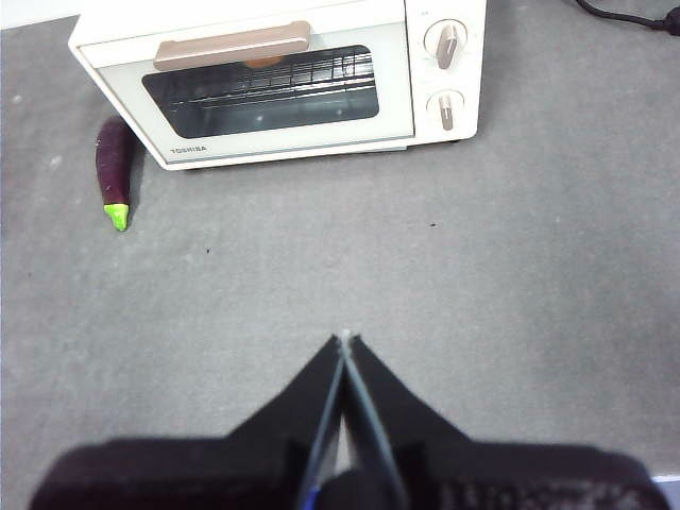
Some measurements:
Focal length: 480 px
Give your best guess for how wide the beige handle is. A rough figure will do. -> 2 centimetres
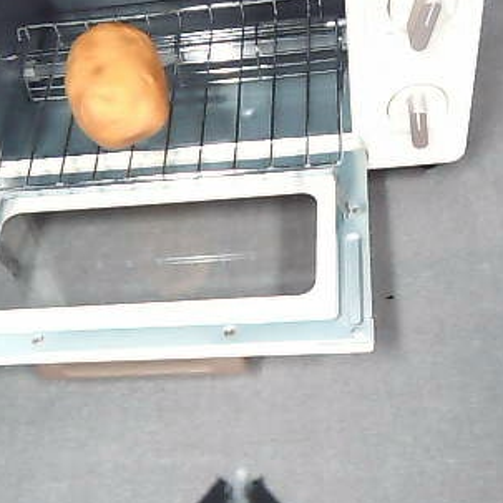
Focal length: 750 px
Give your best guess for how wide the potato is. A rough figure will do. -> 6 centimetres
